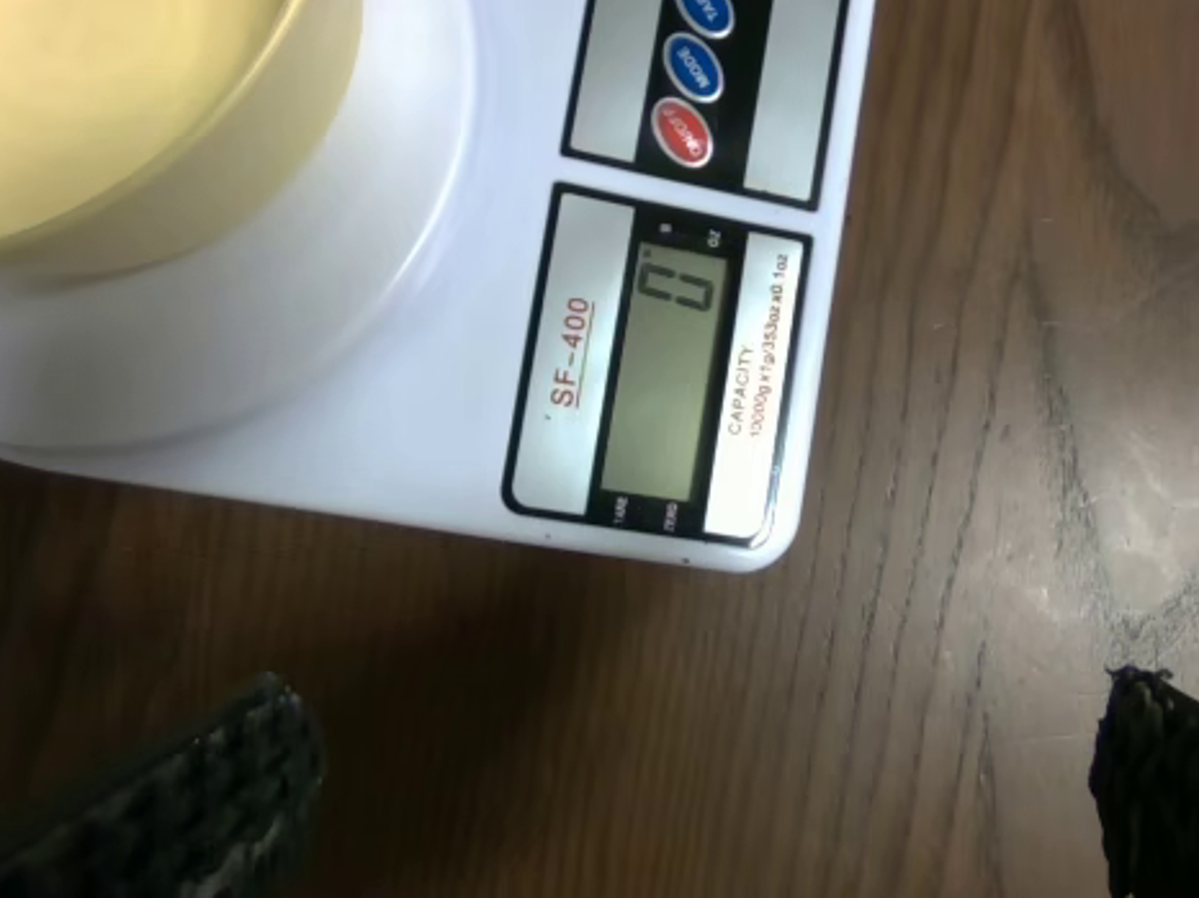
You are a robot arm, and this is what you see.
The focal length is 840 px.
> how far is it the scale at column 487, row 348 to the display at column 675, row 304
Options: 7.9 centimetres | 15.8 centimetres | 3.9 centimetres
3.9 centimetres
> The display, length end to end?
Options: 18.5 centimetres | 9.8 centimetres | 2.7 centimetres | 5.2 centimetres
5.2 centimetres
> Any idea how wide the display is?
1.8 centimetres
